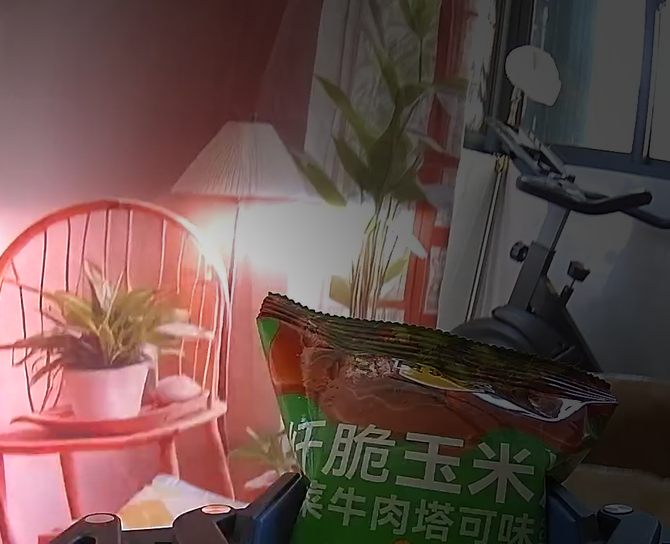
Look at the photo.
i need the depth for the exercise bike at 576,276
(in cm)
114
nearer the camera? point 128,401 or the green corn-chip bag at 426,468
green corn-chip bag at 426,468
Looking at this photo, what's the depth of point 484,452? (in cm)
12
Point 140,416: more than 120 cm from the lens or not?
No.
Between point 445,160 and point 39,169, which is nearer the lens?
point 39,169
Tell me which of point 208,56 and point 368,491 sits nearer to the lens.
point 368,491
